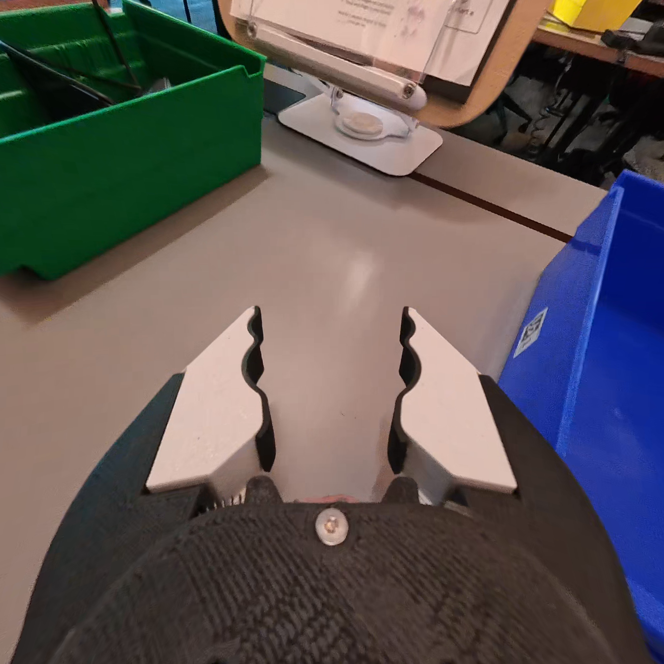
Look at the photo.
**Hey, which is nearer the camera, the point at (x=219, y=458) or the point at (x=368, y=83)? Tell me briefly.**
That's the point at (x=219, y=458).

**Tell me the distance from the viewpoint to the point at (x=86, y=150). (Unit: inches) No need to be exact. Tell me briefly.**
Maybe 8 inches.

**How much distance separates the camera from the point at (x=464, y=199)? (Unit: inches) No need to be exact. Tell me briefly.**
15 inches from the camera.

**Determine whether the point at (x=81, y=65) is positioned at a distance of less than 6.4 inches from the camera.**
nope

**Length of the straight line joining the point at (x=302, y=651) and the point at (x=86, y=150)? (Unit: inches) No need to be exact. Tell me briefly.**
Around 12 inches.

